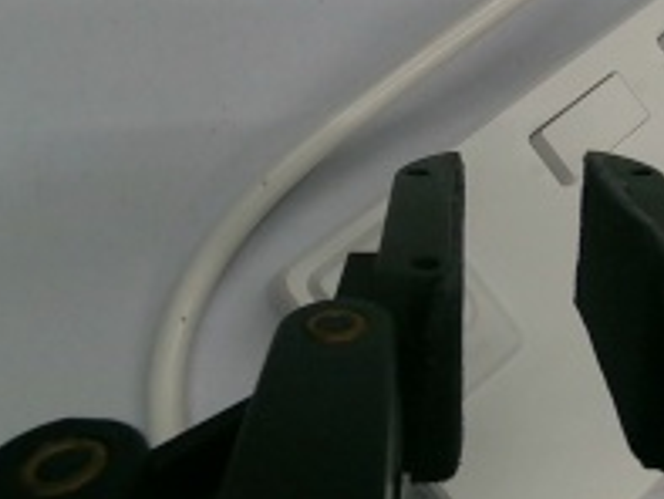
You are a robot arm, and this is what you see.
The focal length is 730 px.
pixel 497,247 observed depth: 15.4 centimeters
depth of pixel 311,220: 17.7 centimeters
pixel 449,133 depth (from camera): 18.4 centimeters
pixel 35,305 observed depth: 16.8 centimeters
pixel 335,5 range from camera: 18.4 centimeters
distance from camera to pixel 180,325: 16.4 centimeters
